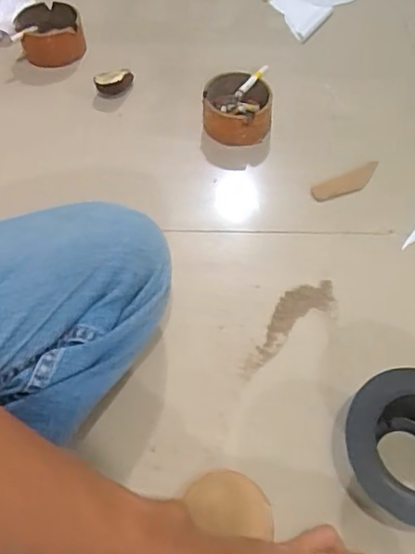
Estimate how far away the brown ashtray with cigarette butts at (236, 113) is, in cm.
66.8
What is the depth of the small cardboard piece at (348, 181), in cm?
61.7
